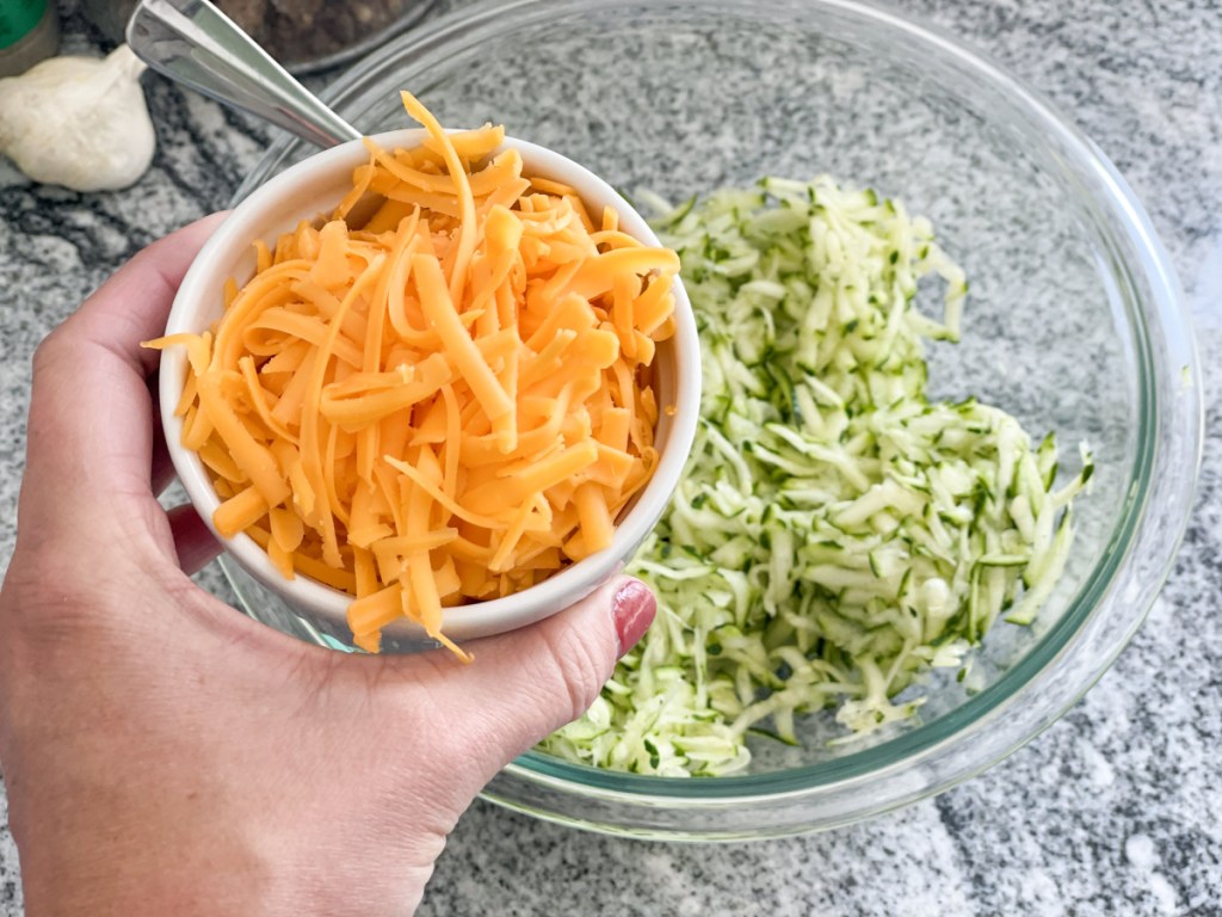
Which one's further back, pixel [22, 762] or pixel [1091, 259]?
pixel [1091, 259]
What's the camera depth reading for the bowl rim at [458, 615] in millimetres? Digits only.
287
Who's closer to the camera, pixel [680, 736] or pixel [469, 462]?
pixel [469, 462]
